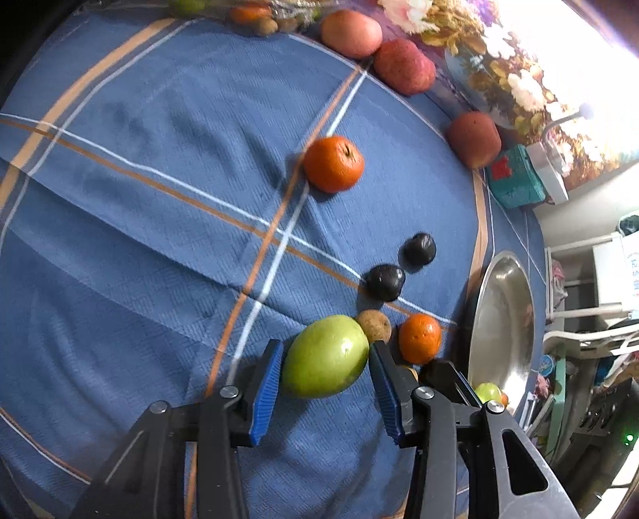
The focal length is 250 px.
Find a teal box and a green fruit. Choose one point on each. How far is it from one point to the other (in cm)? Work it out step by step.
Teal box: pixel (515, 184), depth ≈ 26.6 cm
Green fruit: pixel (327, 357), depth ≈ 11.0 cm
Gap across the image ≈ 34.3 cm
Depth gap = 26.6 - 11.0 = 15.6 cm
Total distance = √(gap across the image² + depth gap²) = √(34.3² + 15.6²) = 37.7 cm
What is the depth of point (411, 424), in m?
0.063
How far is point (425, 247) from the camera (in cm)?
17.9
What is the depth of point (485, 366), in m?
0.245
